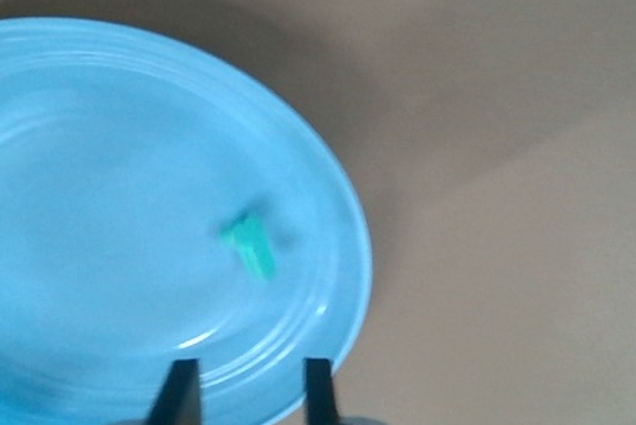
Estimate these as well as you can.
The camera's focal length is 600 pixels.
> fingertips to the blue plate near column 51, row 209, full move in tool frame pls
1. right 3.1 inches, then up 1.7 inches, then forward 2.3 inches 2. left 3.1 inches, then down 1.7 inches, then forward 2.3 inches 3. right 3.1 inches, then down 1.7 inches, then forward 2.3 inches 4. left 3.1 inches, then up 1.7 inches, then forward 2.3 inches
4.
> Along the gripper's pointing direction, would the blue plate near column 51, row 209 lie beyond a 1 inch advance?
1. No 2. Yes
2.
